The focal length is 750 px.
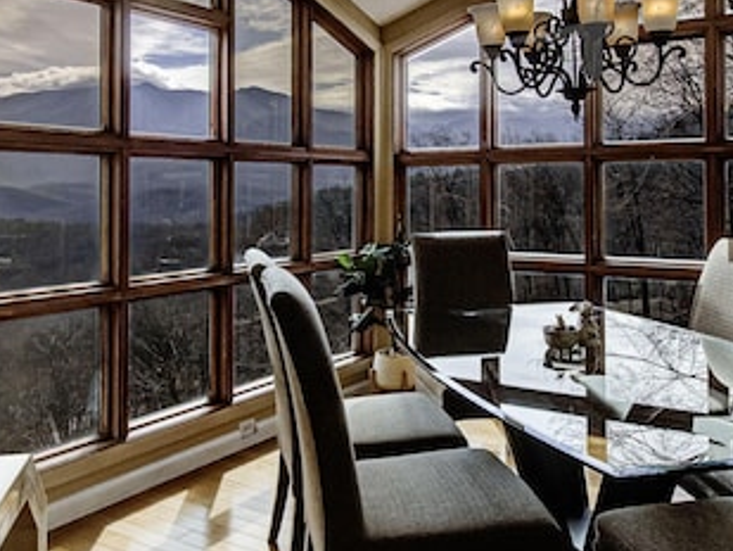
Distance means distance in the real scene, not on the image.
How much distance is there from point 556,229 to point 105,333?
2658mm

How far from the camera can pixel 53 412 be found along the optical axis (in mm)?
3115

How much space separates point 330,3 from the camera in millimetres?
4548

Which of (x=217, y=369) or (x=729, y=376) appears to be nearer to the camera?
(x=729, y=376)

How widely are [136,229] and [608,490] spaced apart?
227 centimetres

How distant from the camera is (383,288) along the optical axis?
14.5ft

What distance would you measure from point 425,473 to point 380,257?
91.5 inches

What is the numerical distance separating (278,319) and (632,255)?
3066 mm

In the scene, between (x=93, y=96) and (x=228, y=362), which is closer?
(x=93, y=96)

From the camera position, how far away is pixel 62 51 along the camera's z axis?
120 inches

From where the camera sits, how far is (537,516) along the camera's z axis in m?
1.94

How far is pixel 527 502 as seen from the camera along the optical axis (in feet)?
6.58

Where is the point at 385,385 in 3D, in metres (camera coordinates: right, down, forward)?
(0.12, 0.69, 4.87)

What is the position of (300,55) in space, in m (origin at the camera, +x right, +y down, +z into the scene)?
(-0.40, -1.33, 4.45)

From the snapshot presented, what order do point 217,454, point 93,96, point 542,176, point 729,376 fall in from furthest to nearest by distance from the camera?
point 542,176 > point 217,454 > point 93,96 > point 729,376

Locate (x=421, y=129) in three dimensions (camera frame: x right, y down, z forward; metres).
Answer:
(0.37, -1.00, 5.07)

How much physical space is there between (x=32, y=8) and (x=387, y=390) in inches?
120

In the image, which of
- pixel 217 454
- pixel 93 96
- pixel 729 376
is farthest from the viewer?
pixel 217 454

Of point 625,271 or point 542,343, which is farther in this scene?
point 625,271

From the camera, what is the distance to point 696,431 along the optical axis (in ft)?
6.78

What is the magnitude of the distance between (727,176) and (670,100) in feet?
1.71

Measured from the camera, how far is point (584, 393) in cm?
235

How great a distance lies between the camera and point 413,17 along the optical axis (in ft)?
16.3
